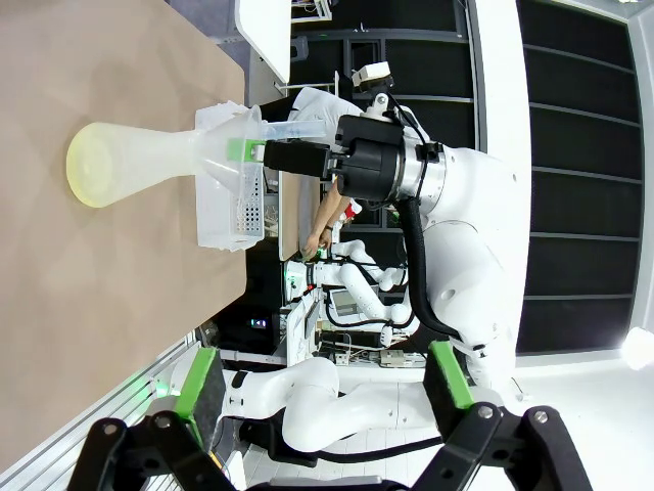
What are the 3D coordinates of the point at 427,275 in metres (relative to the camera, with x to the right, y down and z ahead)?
(0.107, 0.024, 0.378)

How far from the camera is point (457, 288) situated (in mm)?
344

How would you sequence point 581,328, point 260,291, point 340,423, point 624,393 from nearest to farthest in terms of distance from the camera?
1. point 340,423
2. point 260,291
3. point 624,393
4. point 581,328

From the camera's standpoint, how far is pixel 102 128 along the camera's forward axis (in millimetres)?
354

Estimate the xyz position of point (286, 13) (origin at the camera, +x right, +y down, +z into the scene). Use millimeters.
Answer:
(-154, -954, 1258)

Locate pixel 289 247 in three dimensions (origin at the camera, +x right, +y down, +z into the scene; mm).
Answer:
(-192, -32, 1988)

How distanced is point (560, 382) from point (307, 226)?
4132 millimetres

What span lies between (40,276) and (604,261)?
5.75 meters

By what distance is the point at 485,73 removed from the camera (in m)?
3.96

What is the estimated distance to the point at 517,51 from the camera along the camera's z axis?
3.83 metres

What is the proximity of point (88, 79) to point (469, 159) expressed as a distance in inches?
18.49

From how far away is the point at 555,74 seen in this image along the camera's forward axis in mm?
3838

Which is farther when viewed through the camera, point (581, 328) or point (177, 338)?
point (581, 328)

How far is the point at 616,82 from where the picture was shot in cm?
366.7

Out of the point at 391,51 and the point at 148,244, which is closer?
the point at 148,244

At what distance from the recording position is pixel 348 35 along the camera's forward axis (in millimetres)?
4413

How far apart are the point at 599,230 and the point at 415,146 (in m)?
5.25

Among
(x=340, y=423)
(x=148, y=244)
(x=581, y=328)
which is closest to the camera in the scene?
(x=148, y=244)

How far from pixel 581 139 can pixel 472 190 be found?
5.02 metres

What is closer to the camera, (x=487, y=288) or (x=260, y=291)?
(x=487, y=288)

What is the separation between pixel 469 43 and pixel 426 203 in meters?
5.07

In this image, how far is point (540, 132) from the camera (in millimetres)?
4017

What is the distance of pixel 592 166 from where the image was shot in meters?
3.97
